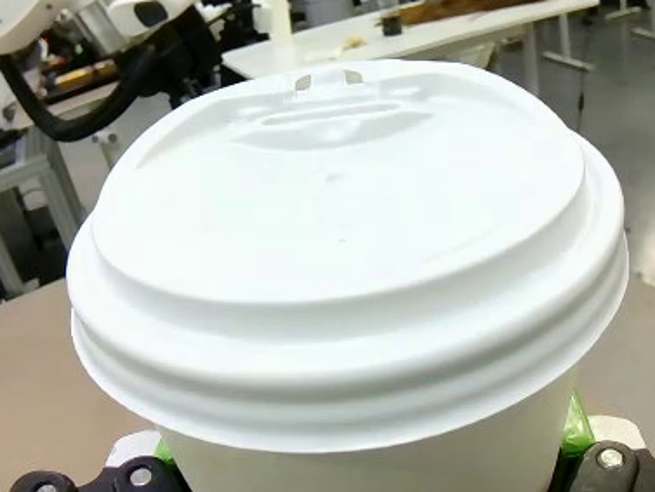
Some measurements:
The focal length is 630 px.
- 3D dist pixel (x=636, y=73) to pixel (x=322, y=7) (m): 2.34
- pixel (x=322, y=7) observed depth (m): 4.55
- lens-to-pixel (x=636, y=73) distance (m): 3.58
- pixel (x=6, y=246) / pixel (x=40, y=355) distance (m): 1.60
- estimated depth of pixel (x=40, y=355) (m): 0.76
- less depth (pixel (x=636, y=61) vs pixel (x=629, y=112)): pixel (x=629, y=112)
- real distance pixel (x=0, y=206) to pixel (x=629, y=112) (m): 3.08
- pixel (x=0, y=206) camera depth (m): 2.14
